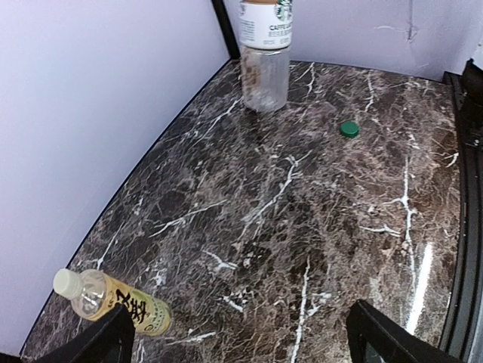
Input: Which way should the camera turn, right or left, for the cap at x=68, y=281 to leave the frame before whatever is at the centre of the current view does?
Output: right
Input: Would the centre of the photo get closer to the cap at x=68, y=281 if the cap at x=68, y=281 were nudged slightly leftward?
Output: no
